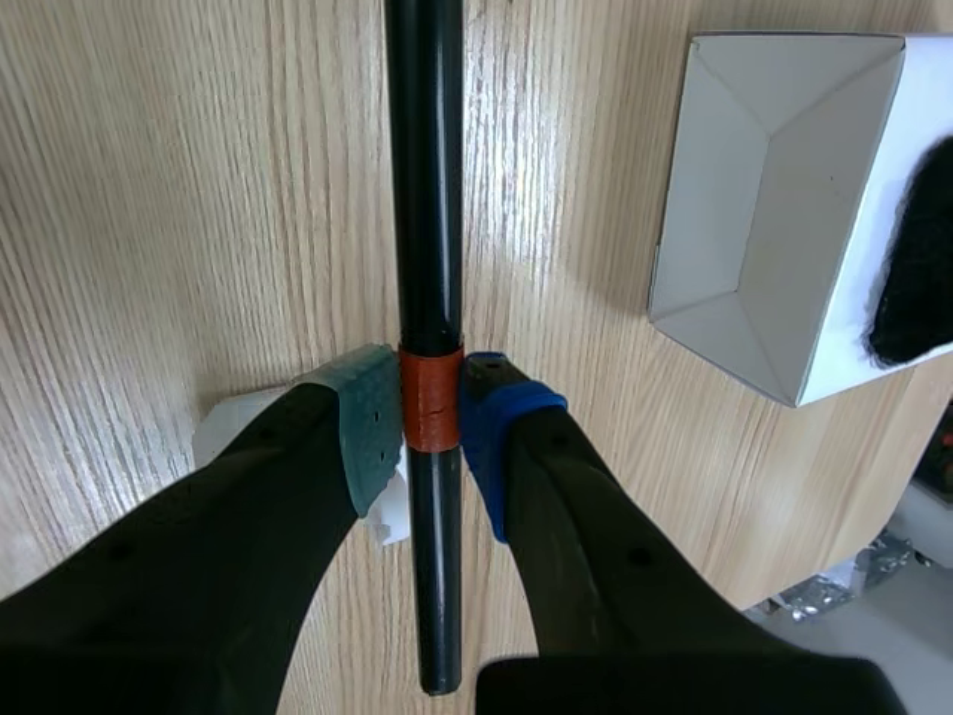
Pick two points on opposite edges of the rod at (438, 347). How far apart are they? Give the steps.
Real span ≈ 1.1 cm
Edge pixels: (399, 347), (462, 347)
Apparent span = 462 - 399 = 63 px
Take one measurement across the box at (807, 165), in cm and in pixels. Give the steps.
Real span ≈ 11.3 cm
Edge pixels: (770, 398), (829, 33)
Apparent span = √((829 - 770)² + (398 - 33)²) = 370 px
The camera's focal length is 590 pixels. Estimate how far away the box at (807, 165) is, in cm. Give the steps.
Distance = focal length · real span / apparent span = 590 · 11.3 / 370 = 18.0 cm
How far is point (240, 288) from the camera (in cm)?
17.9
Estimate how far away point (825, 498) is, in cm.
43.1
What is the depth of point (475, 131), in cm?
18.7
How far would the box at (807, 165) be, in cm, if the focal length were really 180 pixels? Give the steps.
Distance = focal length · real span / apparent span = 180 · 11.3 / 370 = 5.5 cm
